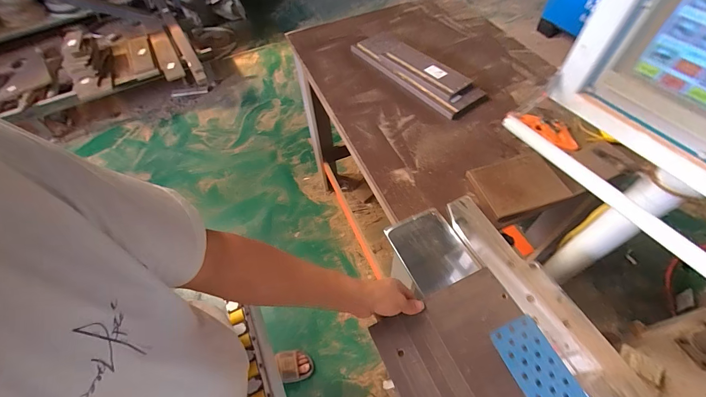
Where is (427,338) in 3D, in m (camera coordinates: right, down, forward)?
(0.130, 0.244, 0.552)

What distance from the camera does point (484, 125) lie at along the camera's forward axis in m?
0.876

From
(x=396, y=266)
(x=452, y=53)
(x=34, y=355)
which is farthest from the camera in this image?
(x=452, y=53)

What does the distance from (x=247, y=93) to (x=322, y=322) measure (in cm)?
167.4

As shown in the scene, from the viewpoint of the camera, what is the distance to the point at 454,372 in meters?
0.520

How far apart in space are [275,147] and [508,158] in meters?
1.536

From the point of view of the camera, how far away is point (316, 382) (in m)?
1.285

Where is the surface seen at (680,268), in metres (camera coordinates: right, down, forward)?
(1.441, 0.309, 1.396)

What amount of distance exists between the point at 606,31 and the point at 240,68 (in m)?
2.495

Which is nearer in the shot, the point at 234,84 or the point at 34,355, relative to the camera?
the point at 34,355

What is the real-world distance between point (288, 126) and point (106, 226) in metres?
1.875

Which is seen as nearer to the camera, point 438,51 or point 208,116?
point 438,51

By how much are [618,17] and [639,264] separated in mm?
1551

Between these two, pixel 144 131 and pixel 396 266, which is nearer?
pixel 396 266

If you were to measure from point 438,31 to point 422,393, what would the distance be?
3.770ft

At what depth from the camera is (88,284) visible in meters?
0.236

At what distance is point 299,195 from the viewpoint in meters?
1.785

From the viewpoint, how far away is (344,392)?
1.259 metres

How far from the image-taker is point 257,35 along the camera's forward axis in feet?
7.970

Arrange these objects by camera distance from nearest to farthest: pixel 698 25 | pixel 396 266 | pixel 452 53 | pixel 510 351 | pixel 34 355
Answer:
1. pixel 34 355
2. pixel 698 25
3. pixel 510 351
4. pixel 396 266
5. pixel 452 53

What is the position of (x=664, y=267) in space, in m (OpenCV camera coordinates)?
(1.404, 0.310, 1.427)

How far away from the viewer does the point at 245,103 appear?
2225mm

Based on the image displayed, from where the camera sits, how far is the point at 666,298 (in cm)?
138.9
